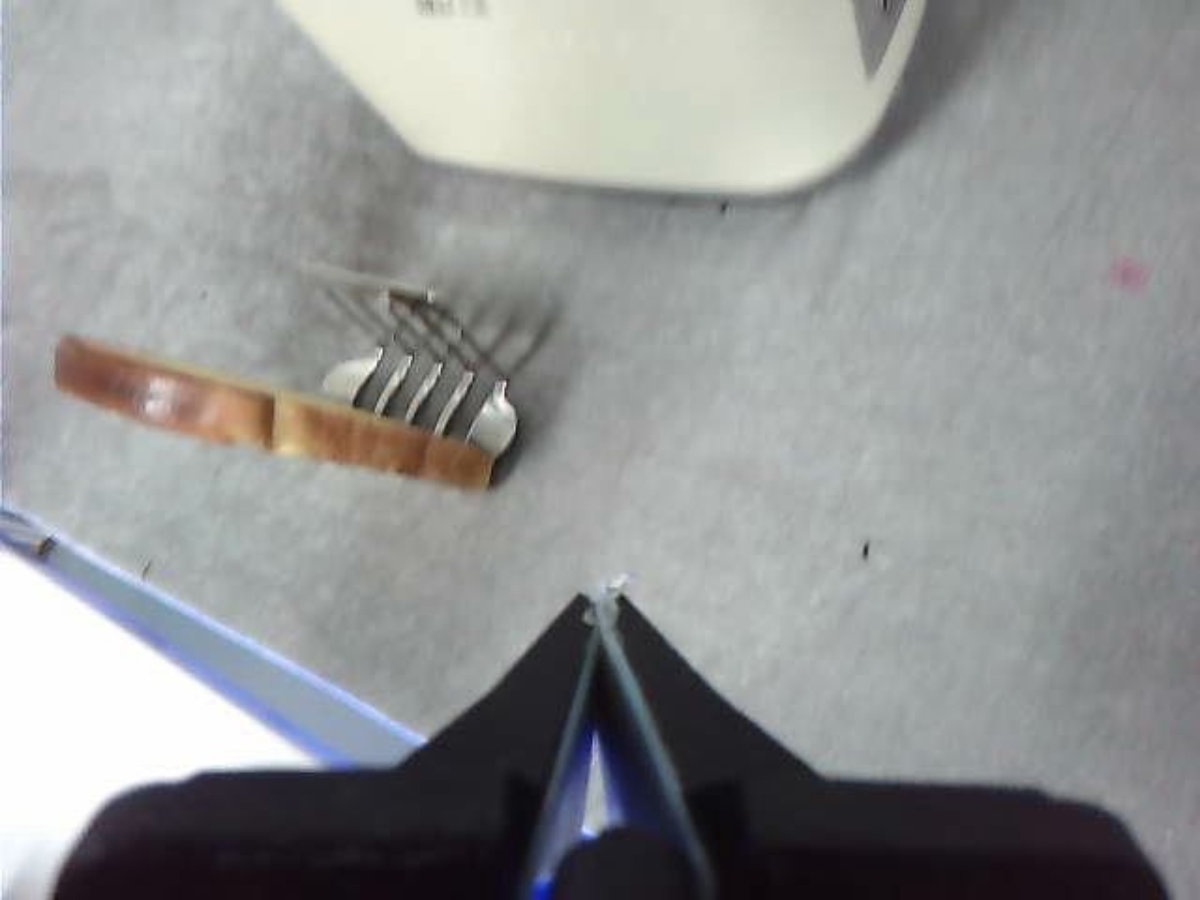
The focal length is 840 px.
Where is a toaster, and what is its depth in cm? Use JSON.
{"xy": [619, 85], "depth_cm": 30.2}
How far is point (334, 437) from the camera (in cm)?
28.3
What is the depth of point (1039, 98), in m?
0.333
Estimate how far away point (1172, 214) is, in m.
0.300
